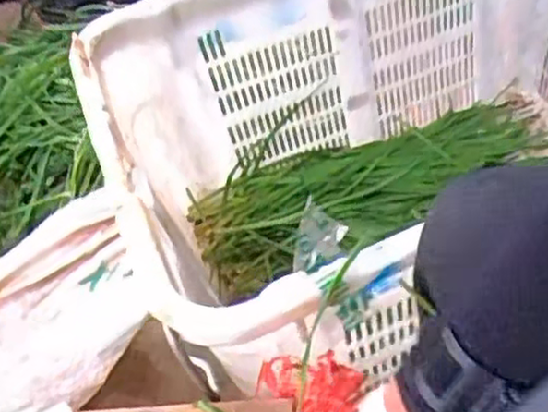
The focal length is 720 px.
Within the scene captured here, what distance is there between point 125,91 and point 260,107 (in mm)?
197

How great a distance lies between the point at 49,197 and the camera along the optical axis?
3.845 ft

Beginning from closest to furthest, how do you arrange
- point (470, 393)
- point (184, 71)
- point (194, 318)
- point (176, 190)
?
point (470, 393), point (194, 318), point (184, 71), point (176, 190)

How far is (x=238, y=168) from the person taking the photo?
1.079m

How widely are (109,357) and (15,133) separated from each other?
66.6 cm

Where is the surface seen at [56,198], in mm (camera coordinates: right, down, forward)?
(-334, -13, 1170)

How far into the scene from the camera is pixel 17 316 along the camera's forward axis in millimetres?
912

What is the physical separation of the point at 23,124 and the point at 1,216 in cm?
15.4

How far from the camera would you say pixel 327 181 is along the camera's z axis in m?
1.040

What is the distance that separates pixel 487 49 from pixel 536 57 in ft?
0.270

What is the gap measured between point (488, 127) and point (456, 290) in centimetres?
65.3

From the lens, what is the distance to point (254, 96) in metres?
1.020

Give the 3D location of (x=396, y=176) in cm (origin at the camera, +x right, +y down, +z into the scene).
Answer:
(17.9, -4.2, 103.0)

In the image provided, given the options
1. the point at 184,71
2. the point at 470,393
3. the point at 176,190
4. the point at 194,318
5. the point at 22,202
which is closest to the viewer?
the point at 470,393

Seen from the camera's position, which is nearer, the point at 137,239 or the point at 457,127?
the point at 137,239

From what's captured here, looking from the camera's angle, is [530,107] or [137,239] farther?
[530,107]

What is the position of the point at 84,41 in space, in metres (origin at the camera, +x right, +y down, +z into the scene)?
(-0.217, -0.192, 0.863)

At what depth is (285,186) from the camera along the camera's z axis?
40.90 inches

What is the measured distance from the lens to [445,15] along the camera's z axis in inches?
40.29

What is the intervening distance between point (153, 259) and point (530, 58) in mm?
732

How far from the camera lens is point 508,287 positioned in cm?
47.1

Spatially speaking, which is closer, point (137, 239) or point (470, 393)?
point (470, 393)

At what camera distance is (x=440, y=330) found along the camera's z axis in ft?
1.253
